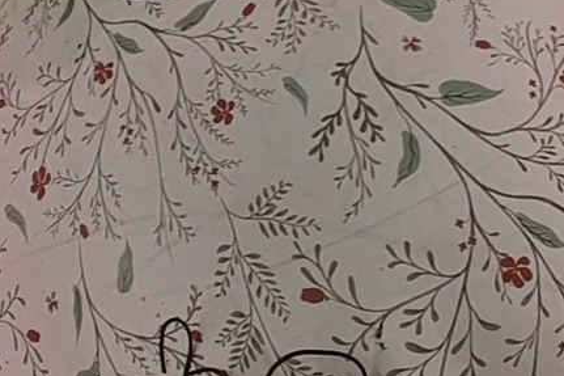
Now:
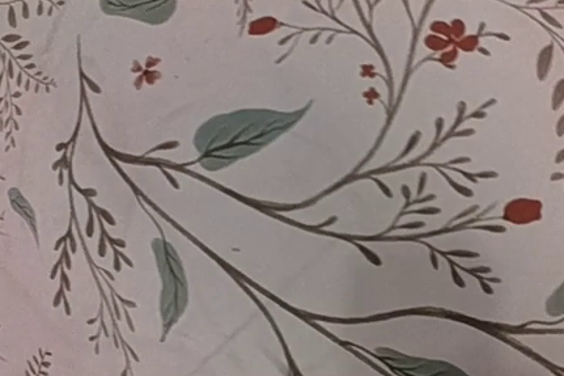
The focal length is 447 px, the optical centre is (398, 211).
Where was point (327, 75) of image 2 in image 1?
[513, 79]
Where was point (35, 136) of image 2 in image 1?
[317, 52]
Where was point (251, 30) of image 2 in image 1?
[476, 45]
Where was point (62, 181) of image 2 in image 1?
[338, 83]
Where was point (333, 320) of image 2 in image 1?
[498, 193]
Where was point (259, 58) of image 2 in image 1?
[479, 60]
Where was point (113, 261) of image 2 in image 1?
[370, 136]
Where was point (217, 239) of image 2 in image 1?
[444, 139]
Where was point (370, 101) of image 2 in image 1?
[532, 97]
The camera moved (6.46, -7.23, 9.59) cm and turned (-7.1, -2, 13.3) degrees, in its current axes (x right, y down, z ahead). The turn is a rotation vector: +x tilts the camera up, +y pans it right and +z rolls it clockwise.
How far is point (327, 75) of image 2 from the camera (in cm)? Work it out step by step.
Same point in image 1: (513, 79)
Lens distortion: too large to triangulate
Depth by eye ≈ 11.0 cm
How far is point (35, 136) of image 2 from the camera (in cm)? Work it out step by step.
Same point in image 1: (317, 52)
Lens distortion: too large to triangulate
Depth by eye ≈ 11.2 cm
